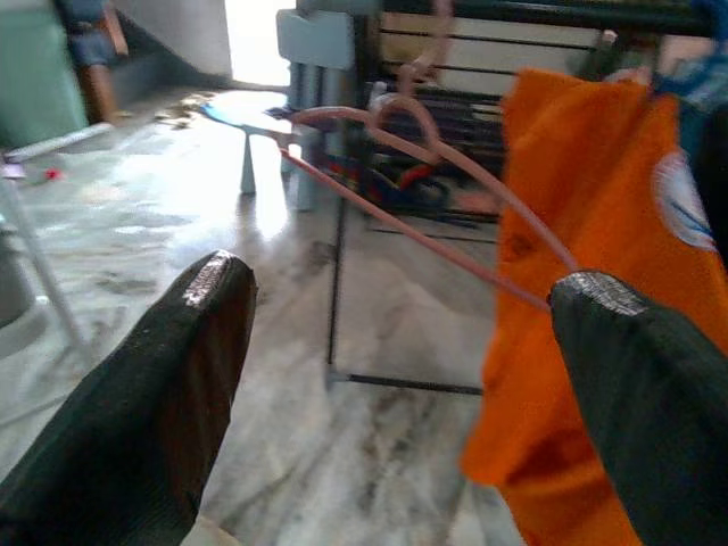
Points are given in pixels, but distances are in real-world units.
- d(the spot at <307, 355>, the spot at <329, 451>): 25.4 cm
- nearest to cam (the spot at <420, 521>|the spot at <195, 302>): the spot at <195, 302>
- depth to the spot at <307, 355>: 111.2 cm
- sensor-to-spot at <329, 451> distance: 92.3 cm
